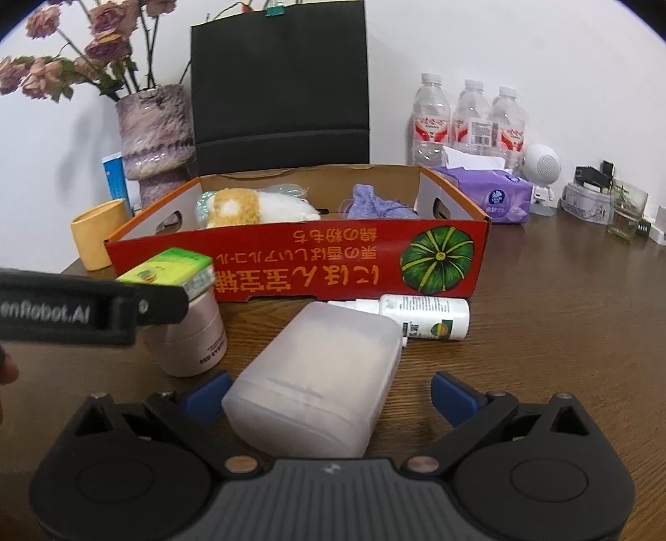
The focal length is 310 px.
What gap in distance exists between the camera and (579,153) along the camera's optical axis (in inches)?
17.76

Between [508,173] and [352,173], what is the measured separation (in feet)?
0.801

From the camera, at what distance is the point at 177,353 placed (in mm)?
175

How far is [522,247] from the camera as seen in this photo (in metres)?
0.340

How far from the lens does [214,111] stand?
35.7 cm

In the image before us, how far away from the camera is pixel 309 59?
31.8 centimetres

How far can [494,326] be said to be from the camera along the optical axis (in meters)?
0.217

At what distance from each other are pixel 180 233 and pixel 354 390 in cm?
17.9

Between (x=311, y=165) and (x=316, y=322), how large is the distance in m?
0.309

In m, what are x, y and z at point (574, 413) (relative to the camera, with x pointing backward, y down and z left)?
(-0.066, 0.033, -0.071)

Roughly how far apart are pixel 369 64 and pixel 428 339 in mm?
472

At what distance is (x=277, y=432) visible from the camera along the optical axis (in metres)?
0.111

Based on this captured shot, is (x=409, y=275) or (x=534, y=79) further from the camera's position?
(x=534, y=79)

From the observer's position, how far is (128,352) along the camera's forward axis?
0.677 ft

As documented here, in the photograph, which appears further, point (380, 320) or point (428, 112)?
point (428, 112)

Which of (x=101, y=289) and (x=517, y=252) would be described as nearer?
(x=101, y=289)

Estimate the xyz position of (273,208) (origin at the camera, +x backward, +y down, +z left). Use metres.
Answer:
(-0.292, -0.090, 0.059)
